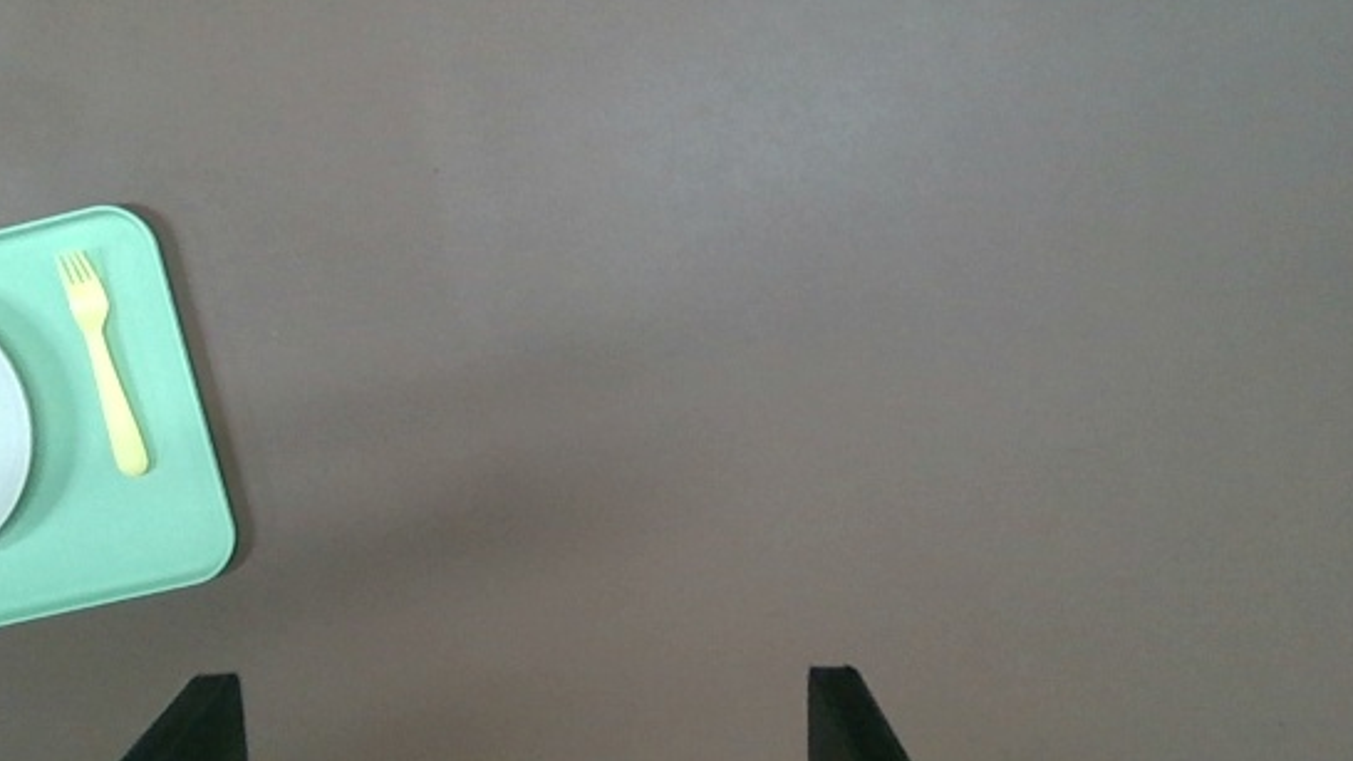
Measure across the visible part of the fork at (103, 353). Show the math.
Physical size ≈ 15.8 cm
Edge pixels: (73, 250), (139, 474)
Apparent size = √((139 − 73)² + (474 − 250)²) = 234 px
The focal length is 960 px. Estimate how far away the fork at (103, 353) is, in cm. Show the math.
Depth = focal length × physical size / apparent size = 960 × 15.8 / 234 = 64.8 cm
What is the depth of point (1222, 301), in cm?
62.3
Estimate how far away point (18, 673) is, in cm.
68.4
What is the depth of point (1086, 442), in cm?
63.6
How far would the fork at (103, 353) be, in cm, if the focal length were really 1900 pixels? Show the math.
Depth = focal length × physical size / apparent size = 1900 × 15.8 / 234 = 128.3 cm
